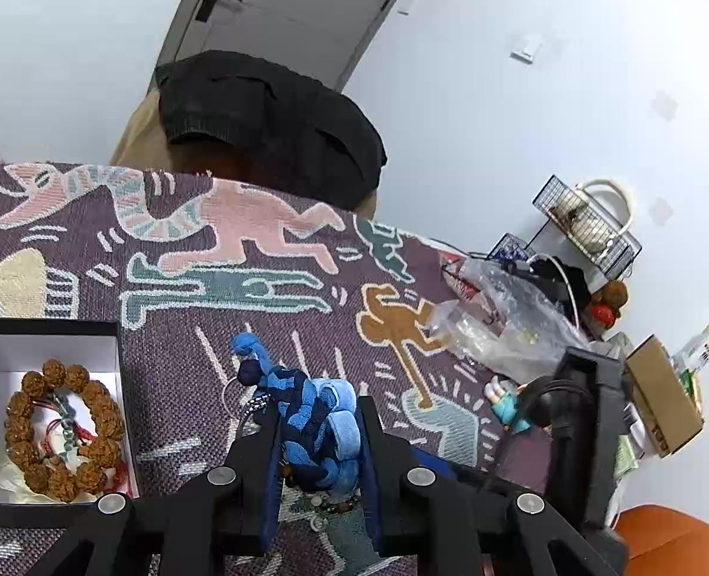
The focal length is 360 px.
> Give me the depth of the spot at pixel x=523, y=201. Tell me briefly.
Close to 96.7 centimetres.
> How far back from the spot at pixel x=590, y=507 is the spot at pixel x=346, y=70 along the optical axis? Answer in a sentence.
My estimate is 146.4 centimetres.
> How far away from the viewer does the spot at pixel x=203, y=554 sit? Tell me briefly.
Looks like 4.9 centimetres.
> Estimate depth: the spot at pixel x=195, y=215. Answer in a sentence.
Its depth is about 39.8 centimetres.
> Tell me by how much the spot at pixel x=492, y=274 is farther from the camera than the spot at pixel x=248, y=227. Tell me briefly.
Roughly 12.6 centimetres farther from the camera.
